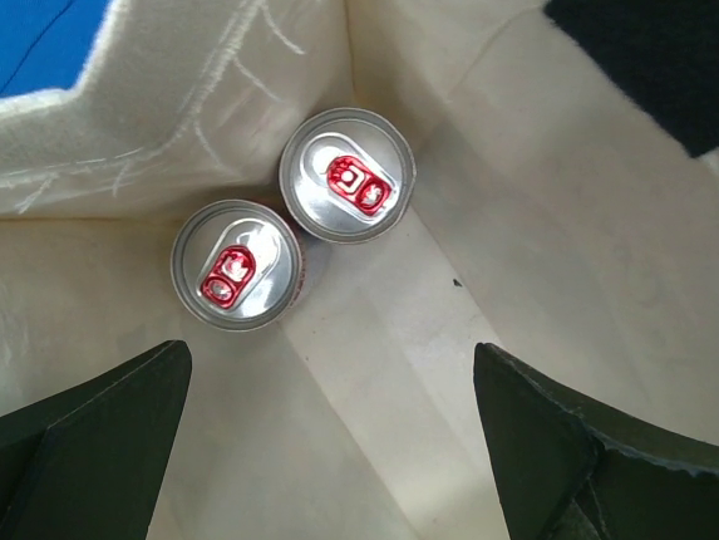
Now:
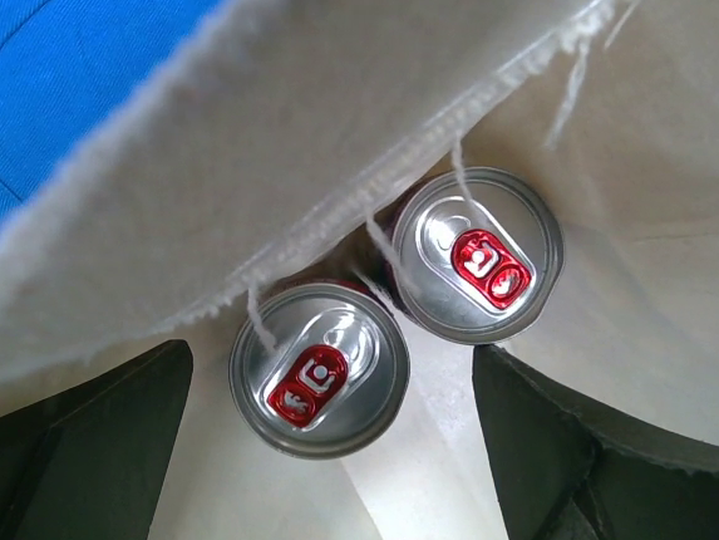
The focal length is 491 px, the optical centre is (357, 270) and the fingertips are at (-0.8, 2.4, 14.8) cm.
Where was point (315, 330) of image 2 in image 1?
[231, 235]
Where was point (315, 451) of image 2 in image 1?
[239, 326]
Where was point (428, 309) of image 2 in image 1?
[314, 219]
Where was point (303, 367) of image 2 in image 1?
[223, 263]
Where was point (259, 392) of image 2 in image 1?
[193, 285]
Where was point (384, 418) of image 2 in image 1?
[287, 297]
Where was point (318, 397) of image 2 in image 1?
[236, 284]
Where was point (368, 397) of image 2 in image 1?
[275, 282]
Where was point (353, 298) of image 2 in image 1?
[258, 210]
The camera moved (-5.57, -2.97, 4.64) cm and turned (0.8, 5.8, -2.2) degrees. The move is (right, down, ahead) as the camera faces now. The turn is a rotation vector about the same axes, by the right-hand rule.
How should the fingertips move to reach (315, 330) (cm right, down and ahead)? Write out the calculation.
In image 1: (231, 235)
Lens distortion: small
Corrected for the turn = (231, 235) rotated by (-0.8, -5.8, 2.2) degrees = (178, 235)
Shift in x = 178 − 315 = -137 px
Pixels from centre = 178 − 357 = -179 px
Depth = (focal length × move right − pixels from centre × move ahead) ÷ shift = (491 × (-5.57) − (-179) × 4.64) ÷ (-137) = (-2734.87 − (-830.56)) ÷ (-137) = -1904.31 ÷ (-137) = 13.9 cm
Right of the camera = (x − centre x) × depth ÷ focal length = (315 − 357) × 13.9 ÷ 491 = -1.2 cm
Down from the camera = (y − centre y) × depth ÷ focal length = (330 − 270) × 13.9 ÷ 491 = 1.7 cm
From the fingertips = (right, down, depth) − fingertips = (-1.2, 1.7, 13.9) − (-0.8, 2.4, 14.8) = (-0.4, -0.7, -0.9) cm
Would the fingertips close on that exact spot? maybe
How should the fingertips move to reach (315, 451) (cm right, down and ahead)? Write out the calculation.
In image 1: (239, 326)
Lens distortion: small
Corrected for the turn = (239, 326) rotated by (-0.8, -5.8, 2.2) degrees = (182, 329)
Shift in x = 182 − 315 = -133 px
Pixels from centre = 182 − 357 = -175 px
Depth = (focal length × move right − pixels from centre × move ahead) ÷ shift = (491 × (-5.57) − (-175) × 4.64) ÷ (-133) = (-2734.87 − (-812)) ÷ (-133) = -1922.87 ÷ (-133) = 14.5 cm
Right of the camera = (x − centre x) × depth ÷ focal length = (315 − 357) × 14.5 ÷ 491 = -1.2 cm
Down from the camera = (y − centre y) × depth ÷ focal length = (451 − 270) × 14.5 ÷ 491 = 5.3 cm
From the fingertips = (right, down, depth) − fingertips = (-1.2, 5.3, 14.5) − (-0.8, 2.4, 14.8) = (-0.4, 2.9, -0.3) cm
Would the fingertips close on that exact spot? maybe
